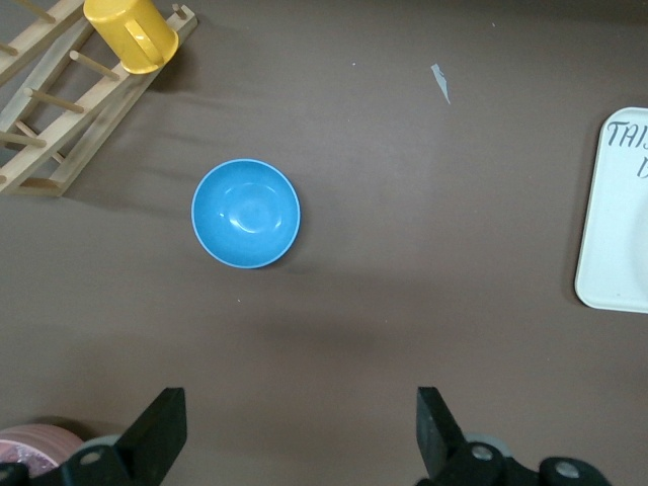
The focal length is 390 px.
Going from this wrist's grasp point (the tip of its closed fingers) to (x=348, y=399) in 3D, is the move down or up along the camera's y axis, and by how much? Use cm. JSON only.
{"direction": "down", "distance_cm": 15.5}

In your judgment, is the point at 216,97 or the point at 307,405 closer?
the point at 216,97

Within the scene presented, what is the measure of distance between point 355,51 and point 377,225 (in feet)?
0.751

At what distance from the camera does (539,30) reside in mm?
499

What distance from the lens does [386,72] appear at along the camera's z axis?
20.06 inches

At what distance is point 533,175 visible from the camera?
1.701 feet

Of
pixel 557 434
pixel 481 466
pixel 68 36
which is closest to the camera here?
pixel 481 466

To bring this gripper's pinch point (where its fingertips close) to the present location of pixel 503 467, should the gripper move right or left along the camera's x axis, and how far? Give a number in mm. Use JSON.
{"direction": "right", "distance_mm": 55}

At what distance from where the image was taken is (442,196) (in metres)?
0.525

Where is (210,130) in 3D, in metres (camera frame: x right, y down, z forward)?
(-0.157, -0.157, 0.524)

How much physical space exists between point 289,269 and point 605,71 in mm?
488

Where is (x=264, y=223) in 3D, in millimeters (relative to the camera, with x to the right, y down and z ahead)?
(-83, -32, 523)

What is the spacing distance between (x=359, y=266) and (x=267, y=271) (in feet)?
0.417

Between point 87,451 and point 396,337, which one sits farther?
point 396,337

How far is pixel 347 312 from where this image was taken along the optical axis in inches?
21.46

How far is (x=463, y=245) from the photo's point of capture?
0.531 meters

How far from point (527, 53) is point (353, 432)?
1.858ft

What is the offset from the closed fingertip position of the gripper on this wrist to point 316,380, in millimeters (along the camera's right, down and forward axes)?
(-5, 126, 392)

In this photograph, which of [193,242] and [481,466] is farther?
[193,242]

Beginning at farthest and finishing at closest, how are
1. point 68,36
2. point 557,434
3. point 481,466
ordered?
point 557,434
point 68,36
point 481,466

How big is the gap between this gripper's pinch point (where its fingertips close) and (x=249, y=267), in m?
0.347

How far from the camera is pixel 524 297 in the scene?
53.6 centimetres

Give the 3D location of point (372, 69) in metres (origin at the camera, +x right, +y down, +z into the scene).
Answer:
(0.058, -0.232, 0.510)

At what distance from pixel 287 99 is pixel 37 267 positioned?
0.423m

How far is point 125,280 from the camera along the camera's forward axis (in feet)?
1.803

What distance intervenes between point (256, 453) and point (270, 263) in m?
0.282

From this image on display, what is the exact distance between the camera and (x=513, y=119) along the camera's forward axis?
1.678 feet
